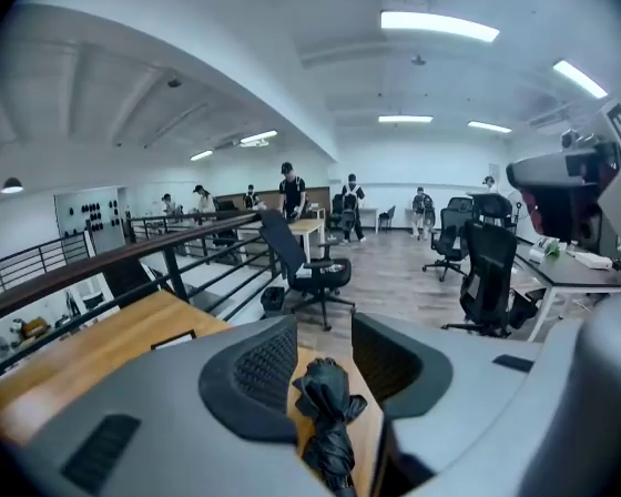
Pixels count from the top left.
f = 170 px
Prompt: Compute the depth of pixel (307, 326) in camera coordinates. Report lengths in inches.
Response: Depth: 57.9 inches.

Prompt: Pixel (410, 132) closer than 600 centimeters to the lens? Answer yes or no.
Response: yes

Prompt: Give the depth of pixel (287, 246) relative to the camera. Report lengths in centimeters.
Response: Roughly 161.9 centimeters.

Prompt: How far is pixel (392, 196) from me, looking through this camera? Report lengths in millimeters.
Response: Its depth is about 4472 millimeters.

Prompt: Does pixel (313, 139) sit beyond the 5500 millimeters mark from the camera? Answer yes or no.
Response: no

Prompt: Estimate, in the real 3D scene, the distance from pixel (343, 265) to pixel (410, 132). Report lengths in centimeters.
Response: Just about 468.5 centimeters.

